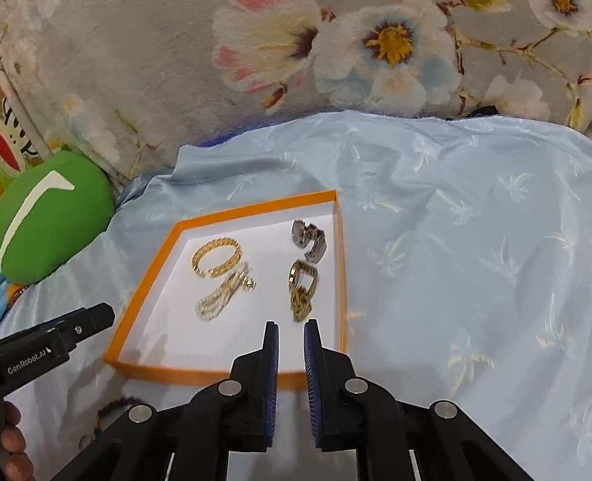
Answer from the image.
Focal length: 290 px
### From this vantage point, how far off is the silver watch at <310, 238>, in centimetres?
29.7 cm or so.

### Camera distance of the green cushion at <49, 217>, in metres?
It's about 0.440 m away.

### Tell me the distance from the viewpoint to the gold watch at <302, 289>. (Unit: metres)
0.238 m or so.

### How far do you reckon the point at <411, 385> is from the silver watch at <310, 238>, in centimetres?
Best guess: 17.7 cm.

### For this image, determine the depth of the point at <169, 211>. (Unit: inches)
It's roughly 17.4 in from the lens.

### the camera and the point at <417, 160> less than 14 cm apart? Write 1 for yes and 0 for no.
0

